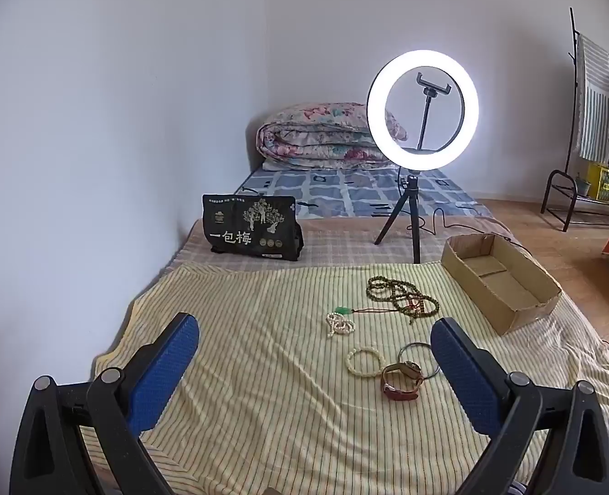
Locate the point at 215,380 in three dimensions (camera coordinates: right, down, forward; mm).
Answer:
(-132, 198, 369)

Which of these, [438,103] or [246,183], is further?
[438,103]

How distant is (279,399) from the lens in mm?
348

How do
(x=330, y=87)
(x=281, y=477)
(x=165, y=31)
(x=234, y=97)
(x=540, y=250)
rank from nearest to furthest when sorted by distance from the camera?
(x=281, y=477)
(x=165, y=31)
(x=234, y=97)
(x=540, y=250)
(x=330, y=87)

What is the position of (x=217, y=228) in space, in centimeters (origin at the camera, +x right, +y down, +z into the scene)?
(-21.0, -4.4, 65.6)

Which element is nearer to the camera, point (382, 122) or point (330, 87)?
point (382, 122)

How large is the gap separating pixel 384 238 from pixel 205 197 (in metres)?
0.468

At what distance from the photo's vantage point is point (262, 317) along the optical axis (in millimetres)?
487

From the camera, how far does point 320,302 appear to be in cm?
51.9

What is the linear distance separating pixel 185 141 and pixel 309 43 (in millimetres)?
1247

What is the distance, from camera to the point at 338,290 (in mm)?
545

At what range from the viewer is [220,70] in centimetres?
84.8

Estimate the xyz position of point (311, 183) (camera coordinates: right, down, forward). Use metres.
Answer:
(0.031, -0.275, 1.182)

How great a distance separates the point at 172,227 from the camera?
0.671 m

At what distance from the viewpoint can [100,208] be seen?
15.58 inches

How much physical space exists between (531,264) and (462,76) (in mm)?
427

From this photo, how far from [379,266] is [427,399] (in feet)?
1.070

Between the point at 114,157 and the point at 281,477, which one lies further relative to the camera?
the point at 114,157

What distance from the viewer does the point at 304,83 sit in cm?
154.2

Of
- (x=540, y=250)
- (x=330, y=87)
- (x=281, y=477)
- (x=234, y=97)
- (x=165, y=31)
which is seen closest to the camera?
(x=281, y=477)

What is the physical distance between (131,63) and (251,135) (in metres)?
0.982

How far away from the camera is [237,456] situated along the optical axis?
0.882 feet

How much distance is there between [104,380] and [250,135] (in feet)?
4.673
